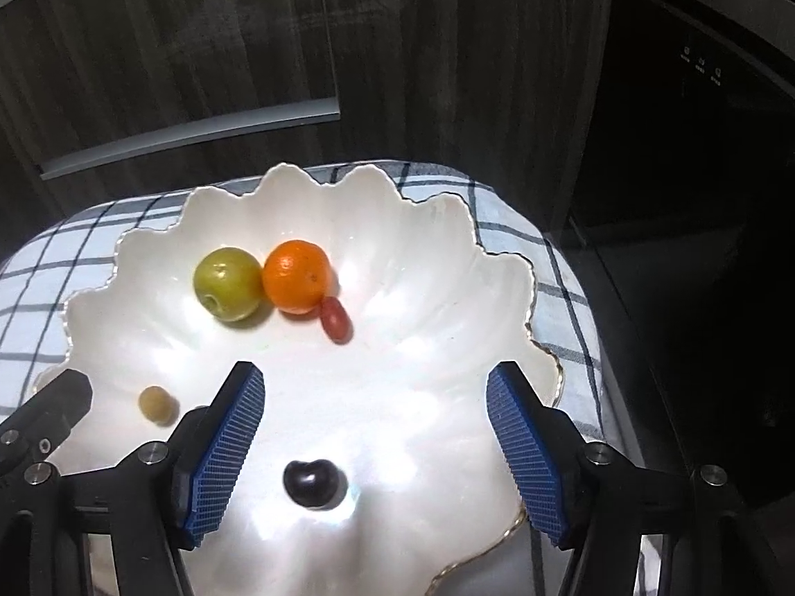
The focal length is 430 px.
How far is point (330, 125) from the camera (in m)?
0.626
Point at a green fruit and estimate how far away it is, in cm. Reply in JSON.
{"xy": [229, 283], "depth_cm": 25.2}
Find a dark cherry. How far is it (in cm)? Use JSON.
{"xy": [313, 483], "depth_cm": 18.1}
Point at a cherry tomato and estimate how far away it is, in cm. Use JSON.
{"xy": [335, 320], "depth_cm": 25.4}
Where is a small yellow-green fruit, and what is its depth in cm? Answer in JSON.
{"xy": [158, 405], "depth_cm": 22.0}
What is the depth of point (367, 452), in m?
0.212
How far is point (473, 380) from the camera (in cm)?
21.6
